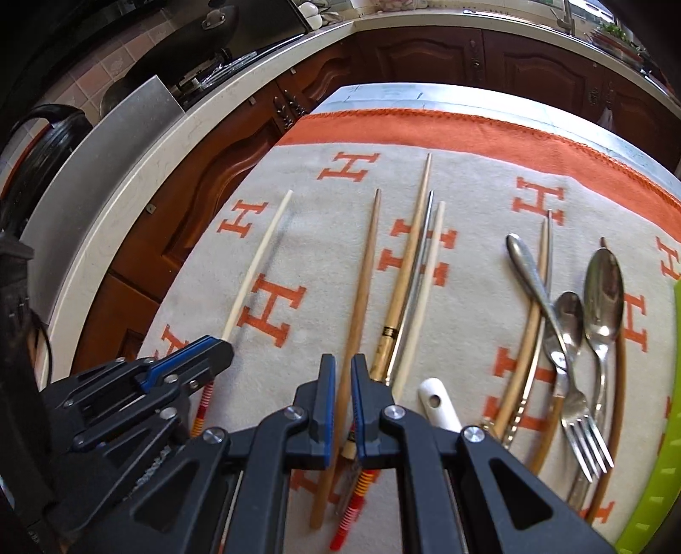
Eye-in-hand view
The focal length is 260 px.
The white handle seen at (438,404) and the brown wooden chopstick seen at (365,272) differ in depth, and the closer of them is the white handle.
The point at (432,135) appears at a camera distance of 8.5 inches.
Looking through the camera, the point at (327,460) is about 2.6 inches away.
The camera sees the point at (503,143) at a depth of 7.4 inches.
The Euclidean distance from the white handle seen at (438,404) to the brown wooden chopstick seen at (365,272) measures 3.6 inches.
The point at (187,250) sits 12.7 inches from the camera.
